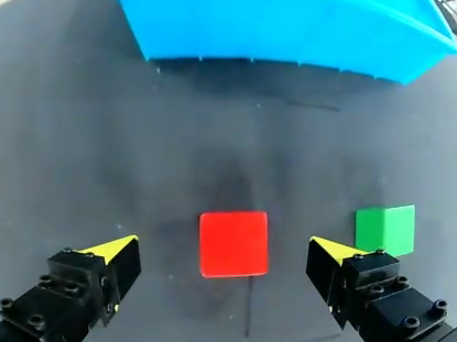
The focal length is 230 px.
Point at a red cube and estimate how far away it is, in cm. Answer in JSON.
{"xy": [235, 242], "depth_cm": 9.6}
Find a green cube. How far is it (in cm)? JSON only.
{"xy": [387, 230], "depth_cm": 10.0}
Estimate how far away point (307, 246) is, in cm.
12.4
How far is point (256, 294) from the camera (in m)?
0.12
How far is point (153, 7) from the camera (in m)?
0.10
